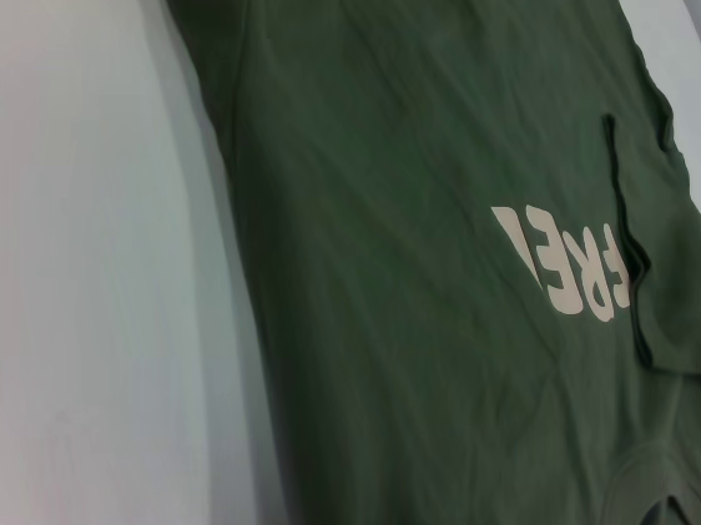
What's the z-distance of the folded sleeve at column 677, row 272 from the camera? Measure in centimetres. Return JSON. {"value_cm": 46.9}
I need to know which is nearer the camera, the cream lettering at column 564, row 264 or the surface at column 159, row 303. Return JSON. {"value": "surface at column 159, row 303"}
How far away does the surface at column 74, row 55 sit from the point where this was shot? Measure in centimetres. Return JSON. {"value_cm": 19.4}
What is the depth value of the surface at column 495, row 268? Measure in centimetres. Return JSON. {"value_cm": 31.3}
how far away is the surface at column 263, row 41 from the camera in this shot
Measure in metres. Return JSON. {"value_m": 0.228}
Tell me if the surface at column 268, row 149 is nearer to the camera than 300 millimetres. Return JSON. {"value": true}
